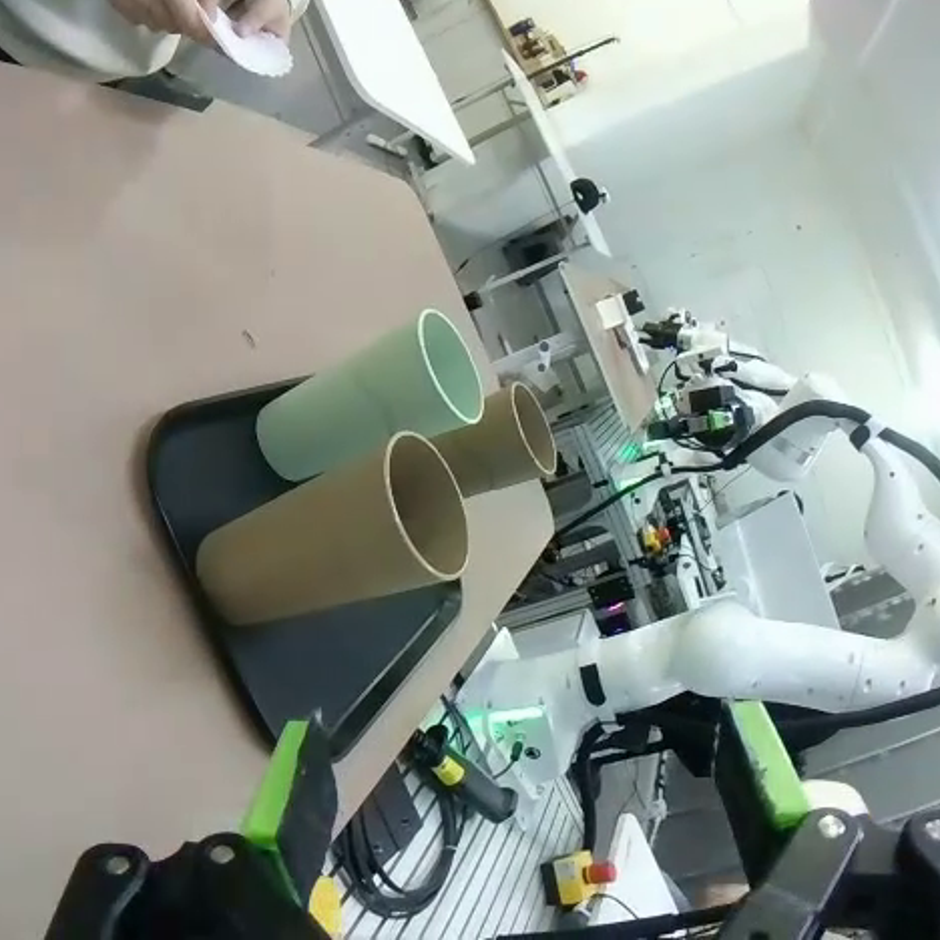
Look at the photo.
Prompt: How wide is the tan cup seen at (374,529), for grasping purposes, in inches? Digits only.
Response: 2.8

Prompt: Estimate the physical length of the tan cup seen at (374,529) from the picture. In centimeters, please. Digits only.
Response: 16.6

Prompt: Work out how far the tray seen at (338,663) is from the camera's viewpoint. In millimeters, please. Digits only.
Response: 524

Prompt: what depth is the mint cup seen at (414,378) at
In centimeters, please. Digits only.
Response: 46.5

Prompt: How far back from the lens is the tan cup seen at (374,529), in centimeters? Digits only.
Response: 36.5

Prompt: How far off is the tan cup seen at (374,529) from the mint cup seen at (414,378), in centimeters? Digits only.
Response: 13.4

